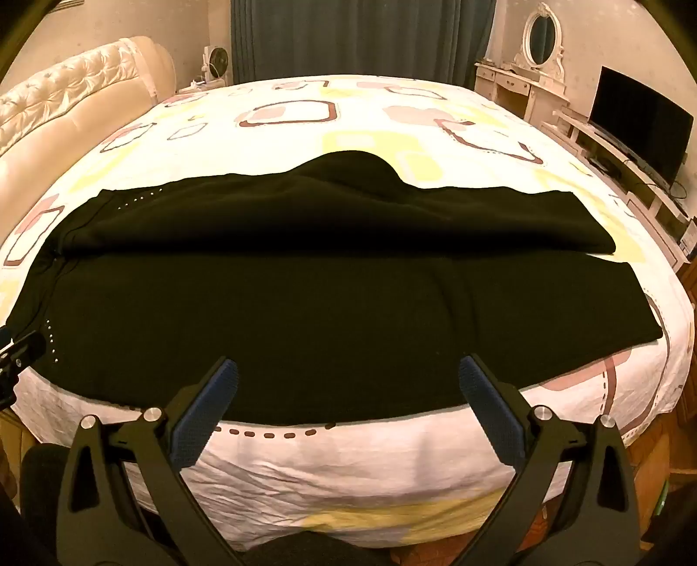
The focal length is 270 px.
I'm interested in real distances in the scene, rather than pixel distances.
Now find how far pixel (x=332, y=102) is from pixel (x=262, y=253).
Roughly 65.2 cm
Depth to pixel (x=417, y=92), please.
Roughly 84.2 cm
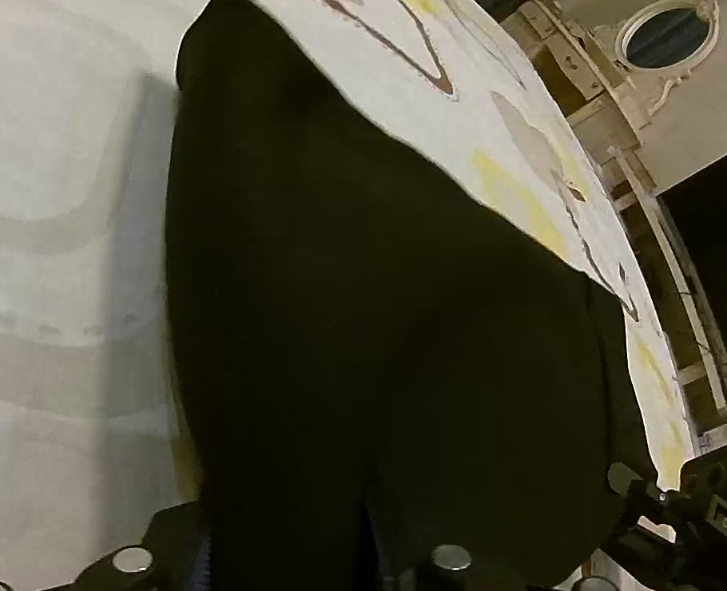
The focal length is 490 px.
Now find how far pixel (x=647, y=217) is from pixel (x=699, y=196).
Roughly 30.7 cm
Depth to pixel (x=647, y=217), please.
Roughly 190.3 cm
